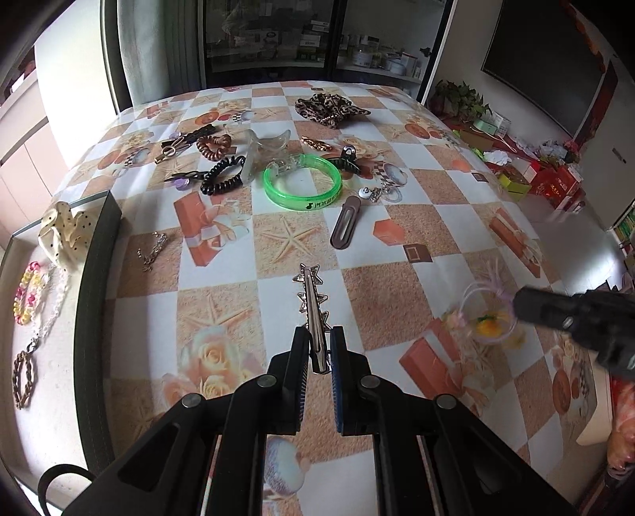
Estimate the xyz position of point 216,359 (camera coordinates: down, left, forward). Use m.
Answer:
(0.057, 0.067, 0.141)

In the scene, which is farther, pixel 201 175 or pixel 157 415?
pixel 201 175

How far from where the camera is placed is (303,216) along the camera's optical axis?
8.35 inches

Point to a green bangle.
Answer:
[304,187]

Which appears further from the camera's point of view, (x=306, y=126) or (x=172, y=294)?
(x=306, y=126)

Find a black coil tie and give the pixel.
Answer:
(222,175)

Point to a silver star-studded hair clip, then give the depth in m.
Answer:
(310,296), 0.135 m

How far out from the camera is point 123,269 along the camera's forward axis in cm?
16.3

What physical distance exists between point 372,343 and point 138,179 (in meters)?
0.311

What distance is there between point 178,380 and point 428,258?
219 millimetres

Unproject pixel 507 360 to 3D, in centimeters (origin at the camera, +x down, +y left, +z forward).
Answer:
(7.7, -16.3, 15.7)

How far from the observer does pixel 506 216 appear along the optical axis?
24.8 cm

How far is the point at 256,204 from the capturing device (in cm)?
21.4

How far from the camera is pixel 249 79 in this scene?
2.274 ft

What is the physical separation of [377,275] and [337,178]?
10.4 cm

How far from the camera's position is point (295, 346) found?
0.335 ft

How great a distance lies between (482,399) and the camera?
140mm

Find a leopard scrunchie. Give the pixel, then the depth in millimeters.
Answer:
(330, 107), 295 millimeters

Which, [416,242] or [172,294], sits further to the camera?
[416,242]

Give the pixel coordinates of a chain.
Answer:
[153, 250]

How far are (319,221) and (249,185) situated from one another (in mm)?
84

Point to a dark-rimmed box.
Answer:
(93,278)

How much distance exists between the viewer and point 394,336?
0.537ft
